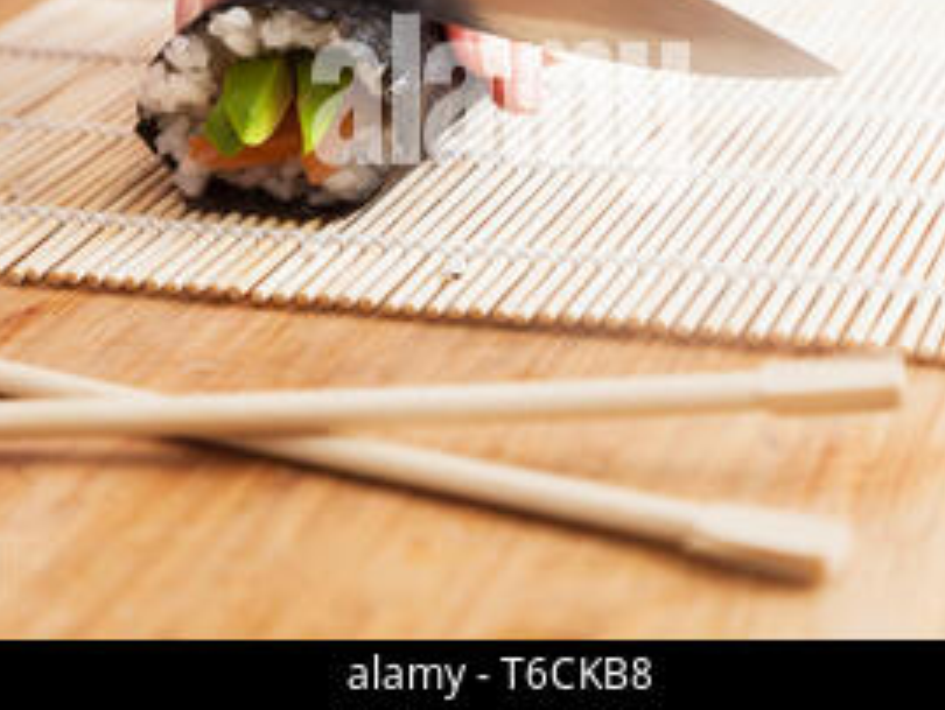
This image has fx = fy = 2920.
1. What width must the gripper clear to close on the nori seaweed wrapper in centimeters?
Around 4.4 centimeters across.
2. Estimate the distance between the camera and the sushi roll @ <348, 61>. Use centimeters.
Somewhere near 51.7 centimeters.
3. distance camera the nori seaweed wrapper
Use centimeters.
51.9 centimeters from the camera.
